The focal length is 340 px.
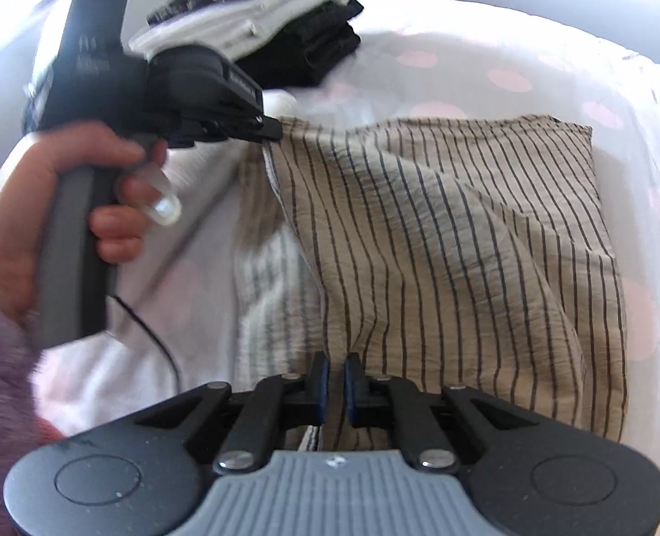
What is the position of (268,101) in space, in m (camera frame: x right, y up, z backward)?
(-0.070, 0.190, -0.352)

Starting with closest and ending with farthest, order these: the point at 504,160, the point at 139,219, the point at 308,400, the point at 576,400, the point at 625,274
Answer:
the point at 308,400
the point at 576,400
the point at 139,219
the point at 625,274
the point at 504,160

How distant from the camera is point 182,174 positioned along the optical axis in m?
0.272

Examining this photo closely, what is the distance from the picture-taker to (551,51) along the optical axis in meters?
0.473

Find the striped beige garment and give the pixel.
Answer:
[458,228]

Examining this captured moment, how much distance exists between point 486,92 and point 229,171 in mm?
341

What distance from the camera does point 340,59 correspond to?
0.468m

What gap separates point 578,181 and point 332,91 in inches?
12.92

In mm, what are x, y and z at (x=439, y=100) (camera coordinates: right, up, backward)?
(133, 208, -372)

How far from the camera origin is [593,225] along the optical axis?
20.8cm

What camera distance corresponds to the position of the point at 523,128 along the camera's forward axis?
29.0 centimetres

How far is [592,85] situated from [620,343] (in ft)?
1.631

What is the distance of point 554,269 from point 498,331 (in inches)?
2.61

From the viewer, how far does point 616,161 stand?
0.278 metres

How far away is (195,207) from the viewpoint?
295 millimetres

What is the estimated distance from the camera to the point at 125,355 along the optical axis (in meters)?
0.241

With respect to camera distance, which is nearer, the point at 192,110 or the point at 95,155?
the point at 95,155

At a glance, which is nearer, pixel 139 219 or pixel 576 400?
pixel 576 400

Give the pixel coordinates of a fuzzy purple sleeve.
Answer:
[2, 383]
